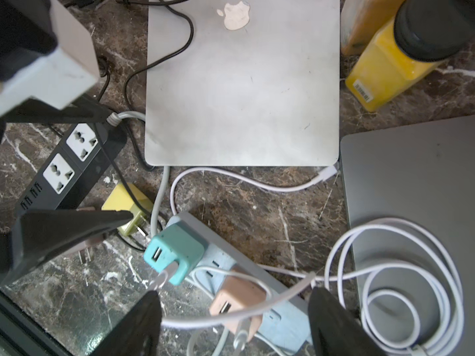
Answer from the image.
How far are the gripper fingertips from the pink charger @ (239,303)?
9.2 centimetres.

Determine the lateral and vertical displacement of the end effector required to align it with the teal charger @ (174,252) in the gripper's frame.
You'd move 5.2 centimetres to the left and 4.7 centimetres down.

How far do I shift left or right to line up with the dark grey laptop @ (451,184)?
Something like 19.7 centimetres to the right.

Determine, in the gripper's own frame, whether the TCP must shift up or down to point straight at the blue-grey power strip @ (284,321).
The gripper should go down.

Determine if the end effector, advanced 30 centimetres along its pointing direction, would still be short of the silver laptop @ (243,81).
Nope

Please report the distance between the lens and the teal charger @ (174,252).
It's 18.4 centimetres away.

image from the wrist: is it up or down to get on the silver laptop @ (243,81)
That's a move up.

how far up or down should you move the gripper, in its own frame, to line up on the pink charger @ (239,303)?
It's 7.5 centimetres down.

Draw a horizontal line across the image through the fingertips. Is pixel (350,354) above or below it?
In the image, pixel (350,354) is below the fingertips.

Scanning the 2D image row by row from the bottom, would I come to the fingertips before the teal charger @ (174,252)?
Yep.

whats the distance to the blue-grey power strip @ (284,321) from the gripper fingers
Close to 15.4 centimetres.

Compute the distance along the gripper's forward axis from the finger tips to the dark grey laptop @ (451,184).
11.8 centimetres.

